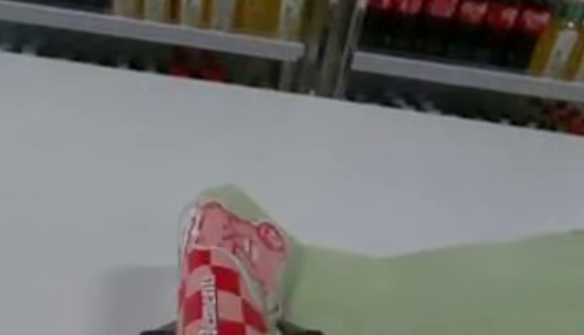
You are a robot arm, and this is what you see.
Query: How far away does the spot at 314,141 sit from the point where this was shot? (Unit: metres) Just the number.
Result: 0.489
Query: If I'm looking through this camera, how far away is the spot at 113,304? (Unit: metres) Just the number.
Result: 0.243
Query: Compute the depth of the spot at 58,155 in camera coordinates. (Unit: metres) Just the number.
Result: 0.364
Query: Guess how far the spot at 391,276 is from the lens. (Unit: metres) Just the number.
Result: 0.308
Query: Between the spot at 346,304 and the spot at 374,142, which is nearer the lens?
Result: spot at 346,304
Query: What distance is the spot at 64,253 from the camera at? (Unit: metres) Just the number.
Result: 0.268
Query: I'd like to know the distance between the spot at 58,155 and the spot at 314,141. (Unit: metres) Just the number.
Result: 0.212
